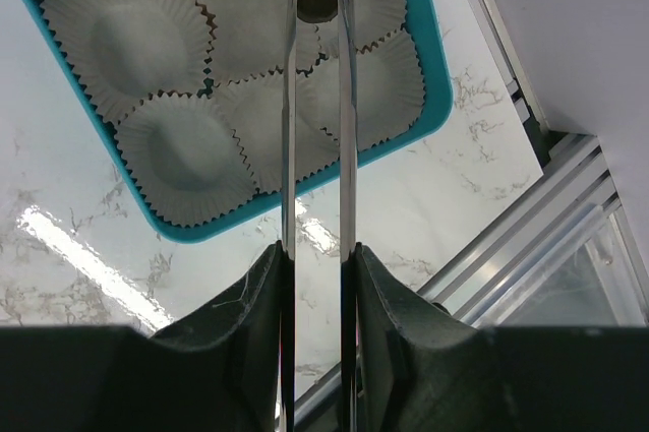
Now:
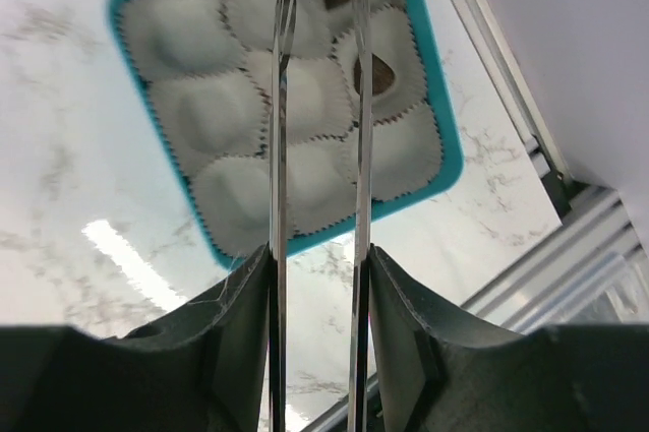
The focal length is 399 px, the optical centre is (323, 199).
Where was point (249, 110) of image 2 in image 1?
[188, 34]
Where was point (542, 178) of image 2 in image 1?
[524, 124]
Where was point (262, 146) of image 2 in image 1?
[206, 81]
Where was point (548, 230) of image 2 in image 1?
[530, 181]
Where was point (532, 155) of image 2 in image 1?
[514, 98]
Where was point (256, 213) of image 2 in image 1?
[205, 171]
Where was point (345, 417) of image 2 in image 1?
[322, 402]
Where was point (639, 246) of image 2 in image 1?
[615, 195]
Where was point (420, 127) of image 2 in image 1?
[398, 61]
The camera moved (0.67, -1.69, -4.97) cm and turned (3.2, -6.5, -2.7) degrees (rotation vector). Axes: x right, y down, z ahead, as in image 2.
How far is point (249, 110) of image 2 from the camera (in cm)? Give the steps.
Same point in image 1: (188, 34)
Lens distortion: small
With the camera's turn undone = (188, 34) rotated by (-3.2, 6.5, 2.7) degrees = (246, 59)
Shift in y = 59 − 110 = -51 px
Pixels from centre = 59 − 199 = -140 px
Depth = (focal length × move down − pixels from centre × move ahead) ÷ shift = (399 × (-1.69) − (-140) × (-4.97)) ÷ (-51) = (-674.31 − 695.8) ÷ (-51) = -1370.11 ÷ (-51) = 26.9 cm
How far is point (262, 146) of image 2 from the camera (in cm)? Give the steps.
Same point in image 1: (206, 81)
Lens distortion: small
With the camera's turn undone = (206, 81) rotated by (-3.2, 6.5, 2.7) degrees = (260, 103)
Shift in y = 103 − 146 = -43 px
Pixels from centre = 103 − 199 = -96 px
Depth = (focal length × move down − pixels from centre × move ahead) ÷ shift = (399 × (-1.69) − (-96) × (-4.97)) ÷ (-43) = (-674.31 − 477.12) ÷ (-43) = -1151.43 ÷ (-43) = 26.8 cm
